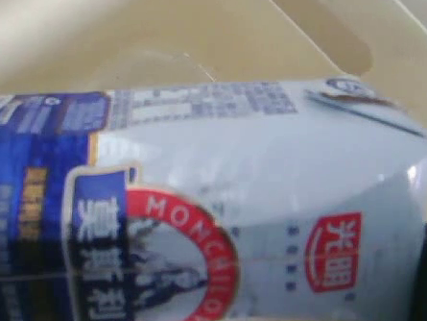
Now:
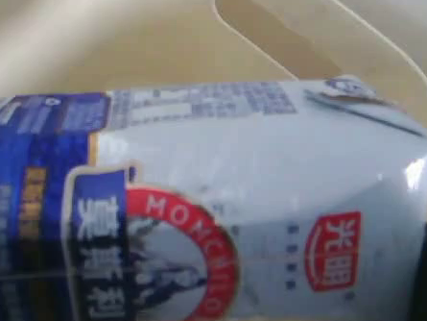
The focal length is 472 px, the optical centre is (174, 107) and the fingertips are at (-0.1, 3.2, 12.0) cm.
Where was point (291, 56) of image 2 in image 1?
[321, 30]
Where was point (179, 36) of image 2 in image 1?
out of view
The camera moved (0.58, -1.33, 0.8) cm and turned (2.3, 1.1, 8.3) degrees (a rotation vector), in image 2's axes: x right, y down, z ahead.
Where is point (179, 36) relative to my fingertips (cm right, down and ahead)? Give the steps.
Same point in image 1: out of view, so can't triangulate
Depth by eye ~ 26.3 cm
Right of the camera = (x - centre x) * depth / focal length = (179 - 174) * 26.3 / 472 = 0.3 cm
Down from the camera = (y - centre y) * depth / focal length = (36 - 107) * 26.3 / 472 = -4.0 cm
From the fingertips = (right, down, depth) - fingertips = (0.3, -4.0, 26.3) - (-0.1, 3.2, 12.0) = (0.4, -7.2, 14.3) cm
Between the fingers? no
